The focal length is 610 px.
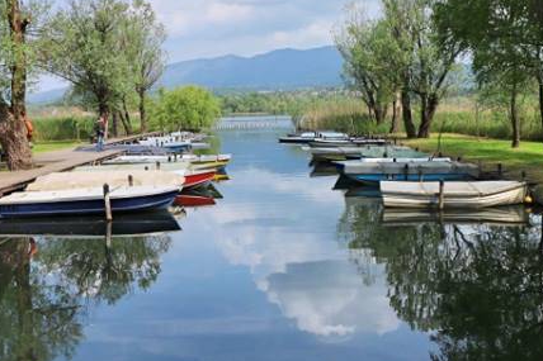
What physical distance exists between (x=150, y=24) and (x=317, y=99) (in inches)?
762

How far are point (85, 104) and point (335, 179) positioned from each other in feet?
75.4

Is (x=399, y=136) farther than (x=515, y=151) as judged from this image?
Yes

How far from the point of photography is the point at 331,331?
844 cm

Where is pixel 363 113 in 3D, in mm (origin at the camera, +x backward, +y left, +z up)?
(-50802, -7931, 5797)

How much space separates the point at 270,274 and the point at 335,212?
667 cm

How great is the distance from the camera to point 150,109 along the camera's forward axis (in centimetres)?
5695

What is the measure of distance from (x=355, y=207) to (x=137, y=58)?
34.1m

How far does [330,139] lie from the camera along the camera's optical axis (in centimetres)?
3665

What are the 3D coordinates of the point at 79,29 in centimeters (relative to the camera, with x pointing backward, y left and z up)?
(-4002, 1245, 997)

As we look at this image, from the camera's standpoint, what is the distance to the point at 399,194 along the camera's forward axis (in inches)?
672

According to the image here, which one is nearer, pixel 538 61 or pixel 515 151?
pixel 538 61

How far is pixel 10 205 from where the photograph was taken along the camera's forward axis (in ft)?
55.8

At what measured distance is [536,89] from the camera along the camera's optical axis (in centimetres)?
3003

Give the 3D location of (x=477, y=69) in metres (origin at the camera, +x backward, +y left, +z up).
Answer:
(-22.81, -8.07, 4.37)

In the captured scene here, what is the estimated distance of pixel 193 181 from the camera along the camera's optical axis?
21445 millimetres

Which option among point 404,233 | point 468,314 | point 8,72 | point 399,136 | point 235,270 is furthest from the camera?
point 399,136

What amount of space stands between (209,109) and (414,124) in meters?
21.9

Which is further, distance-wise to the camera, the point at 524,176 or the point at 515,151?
the point at 515,151

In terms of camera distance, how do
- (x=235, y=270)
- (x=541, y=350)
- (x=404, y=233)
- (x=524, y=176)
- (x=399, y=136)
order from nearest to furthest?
(x=541, y=350)
(x=235, y=270)
(x=404, y=233)
(x=524, y=176)
(x=399, y=136)

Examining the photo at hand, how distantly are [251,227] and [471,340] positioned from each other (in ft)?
27.9

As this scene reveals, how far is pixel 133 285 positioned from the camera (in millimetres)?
11082

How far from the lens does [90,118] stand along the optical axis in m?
48.1
